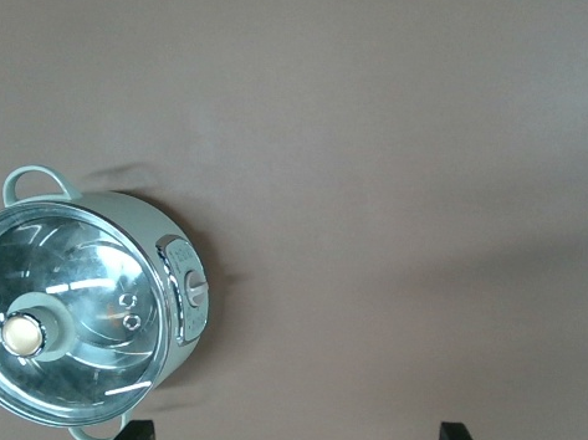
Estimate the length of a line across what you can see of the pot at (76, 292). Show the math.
True size ≈ 26.3 cm
Edges: (3, 406), (142, 201)
Size in pixels = √((142 − 3)² + (406 − 201)²) = 248 px
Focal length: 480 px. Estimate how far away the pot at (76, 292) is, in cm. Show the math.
Distance from the camera = focal length × true size ÷ size in pixels = 480 × 26.3 ÷ 248 = 50.9 cm
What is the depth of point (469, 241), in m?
0.58
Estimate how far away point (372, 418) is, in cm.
63.3
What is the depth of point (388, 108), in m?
0.56
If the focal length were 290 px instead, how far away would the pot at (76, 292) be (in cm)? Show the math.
Distance from the camera = focal length × true size ÷ size in pixels = 290 × 26.3 ÷ 248 = 30.8 cm
